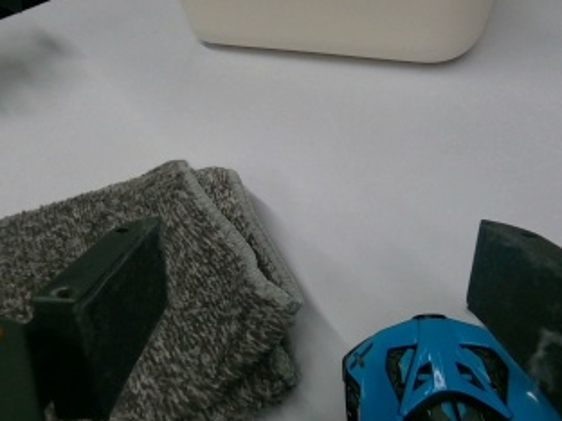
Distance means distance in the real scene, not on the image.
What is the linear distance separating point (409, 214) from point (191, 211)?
0.108m

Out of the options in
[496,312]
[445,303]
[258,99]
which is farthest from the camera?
[258,99]

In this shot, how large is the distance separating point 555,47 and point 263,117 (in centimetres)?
20.8

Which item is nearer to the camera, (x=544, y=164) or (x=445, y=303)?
(x=445, y=303)

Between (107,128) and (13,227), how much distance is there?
12.0cm

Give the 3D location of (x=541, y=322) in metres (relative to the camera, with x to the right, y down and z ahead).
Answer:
(0.052, 0.022, 0.078)

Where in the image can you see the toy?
(438, 371)

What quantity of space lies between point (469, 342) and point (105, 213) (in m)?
0.173

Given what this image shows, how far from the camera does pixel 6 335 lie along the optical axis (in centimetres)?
6.1

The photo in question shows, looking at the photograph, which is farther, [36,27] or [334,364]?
[36,27]

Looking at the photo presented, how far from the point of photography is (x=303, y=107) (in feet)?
0.895

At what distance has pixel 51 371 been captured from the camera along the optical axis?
6.5 centimetres

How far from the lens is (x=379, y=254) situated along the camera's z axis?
0.185 metres

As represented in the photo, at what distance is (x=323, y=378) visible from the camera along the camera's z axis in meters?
0.153

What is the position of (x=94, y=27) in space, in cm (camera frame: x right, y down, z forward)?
(-21.2, -20.8, 44.0)

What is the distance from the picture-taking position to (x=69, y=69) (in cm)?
37.8

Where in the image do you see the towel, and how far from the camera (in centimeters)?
(195, 263), 17.6 centimeters

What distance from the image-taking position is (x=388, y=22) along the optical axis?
0.261 metres

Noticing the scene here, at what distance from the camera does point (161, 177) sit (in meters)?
0.209
